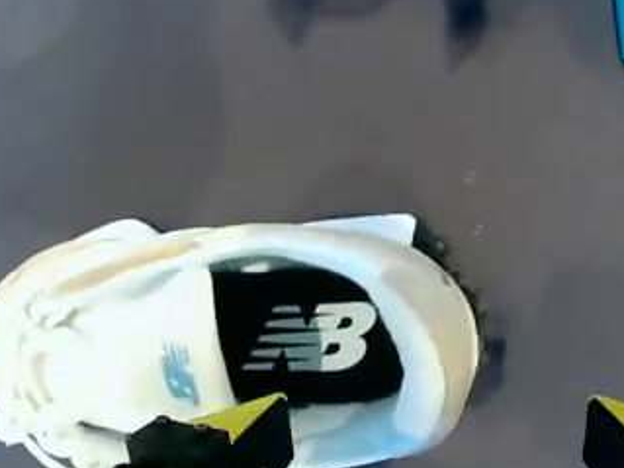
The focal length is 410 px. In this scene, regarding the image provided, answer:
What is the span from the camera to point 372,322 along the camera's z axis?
6.46 inches

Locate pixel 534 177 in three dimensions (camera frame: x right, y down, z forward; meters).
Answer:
(0.118, -0.032, 0.197)

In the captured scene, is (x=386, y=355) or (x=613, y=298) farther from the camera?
(x=613, y=298)

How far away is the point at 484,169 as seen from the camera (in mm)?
201

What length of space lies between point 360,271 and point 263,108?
0.133m

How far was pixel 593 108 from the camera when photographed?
0.192 m

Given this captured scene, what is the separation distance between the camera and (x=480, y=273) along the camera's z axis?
201 millimetres

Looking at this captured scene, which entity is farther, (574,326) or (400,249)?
(574,326)

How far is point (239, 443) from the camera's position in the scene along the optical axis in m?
0.081

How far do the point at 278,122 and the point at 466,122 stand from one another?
100 millimetres

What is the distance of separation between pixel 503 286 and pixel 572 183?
0.072 m

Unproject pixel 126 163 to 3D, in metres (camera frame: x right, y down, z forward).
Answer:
(-0.114, -0.041, 0.228)

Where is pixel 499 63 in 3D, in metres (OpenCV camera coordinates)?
(0.099, -0.098, 0.200)

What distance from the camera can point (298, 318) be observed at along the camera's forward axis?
6.71 inches

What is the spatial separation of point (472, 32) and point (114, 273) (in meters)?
0.212

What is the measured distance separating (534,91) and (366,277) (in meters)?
0.164

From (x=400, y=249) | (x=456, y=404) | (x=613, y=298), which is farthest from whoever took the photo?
(x=613, y=298)

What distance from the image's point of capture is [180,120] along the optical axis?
22.3 cm

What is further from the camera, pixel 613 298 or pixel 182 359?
pixel 613 298

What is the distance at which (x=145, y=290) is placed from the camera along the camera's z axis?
127mm

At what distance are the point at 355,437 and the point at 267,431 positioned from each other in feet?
0.149

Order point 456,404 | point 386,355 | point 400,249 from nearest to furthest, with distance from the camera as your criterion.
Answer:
point 456,404 < point 400,249 < point 386,355

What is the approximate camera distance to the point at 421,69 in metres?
0.206
